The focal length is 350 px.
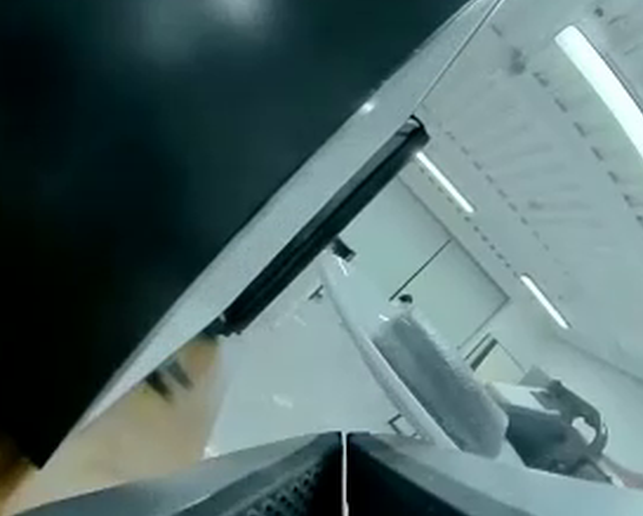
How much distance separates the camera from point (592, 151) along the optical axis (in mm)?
2662

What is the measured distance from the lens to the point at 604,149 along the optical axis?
2508mm

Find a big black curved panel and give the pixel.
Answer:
(154,62)

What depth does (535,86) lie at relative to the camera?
2.631 m

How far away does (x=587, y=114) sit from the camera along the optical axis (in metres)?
2.387

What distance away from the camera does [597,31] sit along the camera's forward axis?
5.698ft

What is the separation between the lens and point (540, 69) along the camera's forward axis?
244.1 cm

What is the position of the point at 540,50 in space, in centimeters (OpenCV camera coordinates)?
(170.6, -166.0, 228.0)

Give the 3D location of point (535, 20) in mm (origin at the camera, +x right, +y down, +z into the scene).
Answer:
(1557, -1782, 2074)

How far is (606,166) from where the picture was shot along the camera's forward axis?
2.638 m

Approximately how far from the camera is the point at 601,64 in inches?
62.81
